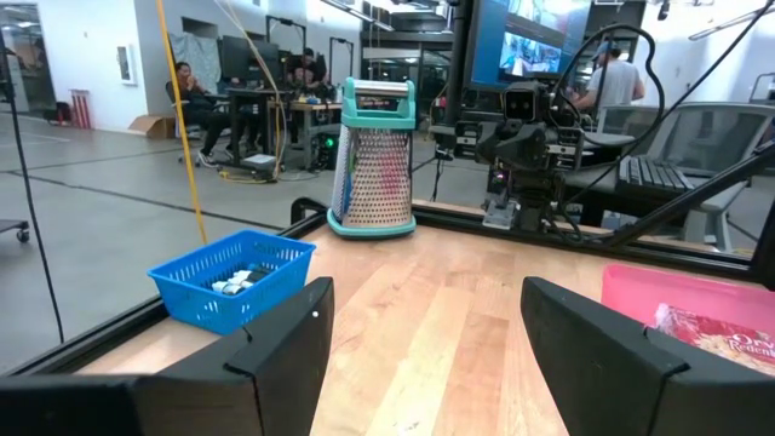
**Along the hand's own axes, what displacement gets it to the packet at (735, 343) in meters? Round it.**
Using the gripper's own axes, the move from the fingertips to the packet at (735, 343) is 0.31 meters to the right, 0.18 meters down and 0.21 meters forward.

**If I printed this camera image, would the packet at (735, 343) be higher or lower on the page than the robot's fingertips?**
The packet at (735, 343) is lower in the camera image.

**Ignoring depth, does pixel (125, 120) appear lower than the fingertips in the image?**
No.

